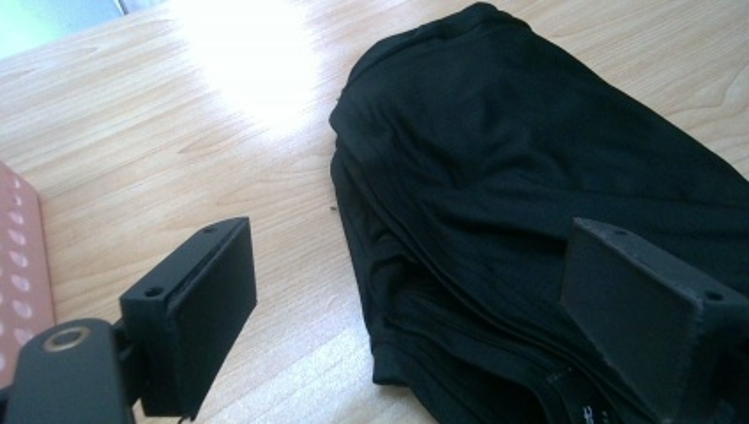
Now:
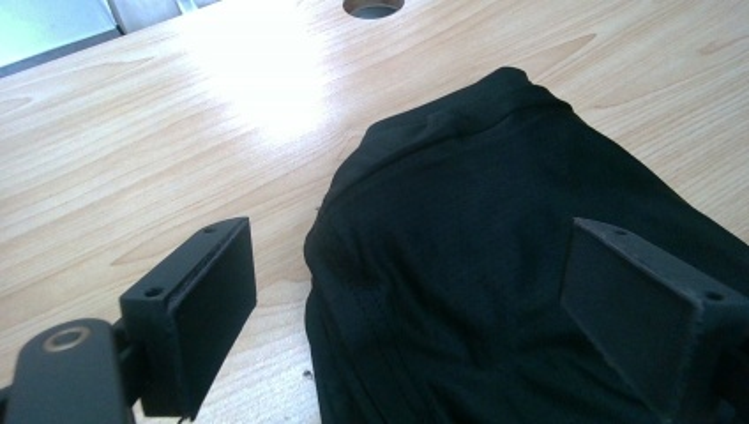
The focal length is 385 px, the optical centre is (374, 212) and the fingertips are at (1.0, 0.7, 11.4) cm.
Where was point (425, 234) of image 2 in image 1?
[417, 99]
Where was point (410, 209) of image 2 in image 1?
[407, 83]
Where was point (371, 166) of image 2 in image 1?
[378, 57]
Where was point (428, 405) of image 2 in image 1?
[421, 211]
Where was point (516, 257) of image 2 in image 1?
[483, 111]
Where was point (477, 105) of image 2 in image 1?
[455, 19]
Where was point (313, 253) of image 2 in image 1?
[337, 118]
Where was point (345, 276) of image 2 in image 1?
[360, 130]
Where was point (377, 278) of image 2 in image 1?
[383, 128]
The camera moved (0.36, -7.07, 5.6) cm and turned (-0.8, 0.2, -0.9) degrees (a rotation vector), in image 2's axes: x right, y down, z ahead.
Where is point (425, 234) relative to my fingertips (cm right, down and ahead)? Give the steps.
Same point in image 1: (417, 99)
Lens distortion: small
With the camera's turn undone = (417, 99) rotated by (0.8, -0.2, 0.9) degrees = (418, 94)
Disparity in y = 94 − 234 = -140 px
Pixels from centre = 94 − 212 = -118 px
Depth = (focal length × move down − pixels from centre × move ahead) ÷ disparity = (385 × (-7.07) − (-118) × 5.6) ÷ (-140) = (-2721.95 − (-660.8)) ÷ (-140) = -2061.15 ÷ (-140) = 14.7 cm
Right of the camera = (x − centre x) × depth ÷ focal length = (425 − 374) × 14.7 ÷ 385 = 1.9 cm
Down from the camera = (y − centre y) × depth ÷ focal length = (234 − 212) × 14.7 ÷ 385 = 0.8 cm
From the fingertips = (right, down, depth) − fingertips = (1.9, 0.8, 14.7) − (1.0, 0.7, 11.4) = (0.9, 0.1, 3.3) cm
Is that point where the fingertips would close? no
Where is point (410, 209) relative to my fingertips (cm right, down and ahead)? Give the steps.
Same point in image 1: (407, 83)
Lens distortion: small
With the camera's turn undone = (407, 83) rotated by (0.8, -0.2, 0.9) degrees = (408, 78)
Disparity in y = 78 − 209 = -131 px
Pixels from centre = 78 − 212 = -134 px
Depth = (focal length × move down − pixels from centre × move ahead) ÷ disparity = (385 × (-7.07) − (-134) × 5.6) ÷ (-131) = (-2721.95 − (-750.4)) ÷ (-131) = -1971.55 ÷ (-131) = 15.0 cm
Right of the camera = (x − centre x) × depth ÷ focal length = (410 − 374) × 15.0 ÷ 385 = 1.4 cm
Down from the camera = (y − centre y) × depth ÷ focal length = (209 − 212) × 15.0 ÷ 385 = -0.1 cm
From the fingertips = (right, down, depth) − fingertips = (1.4, -0.1, 15.0) − (1.0, 0.7, 11.4) = (0.4, -0.8, 3.6) cm
Is that point where the fingertips would close? no
